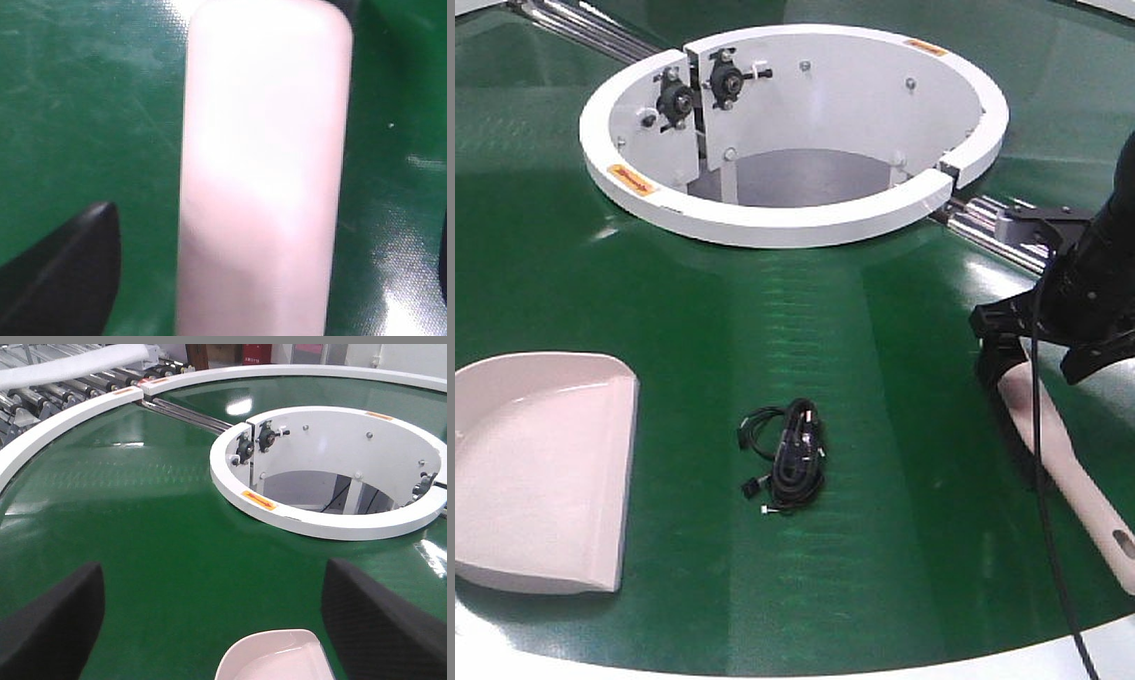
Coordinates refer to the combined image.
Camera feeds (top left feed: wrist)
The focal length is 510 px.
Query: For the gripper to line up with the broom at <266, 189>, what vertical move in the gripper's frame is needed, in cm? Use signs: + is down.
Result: -1.2
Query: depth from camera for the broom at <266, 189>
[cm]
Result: 11.8
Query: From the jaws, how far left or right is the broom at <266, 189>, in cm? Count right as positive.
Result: -0.3
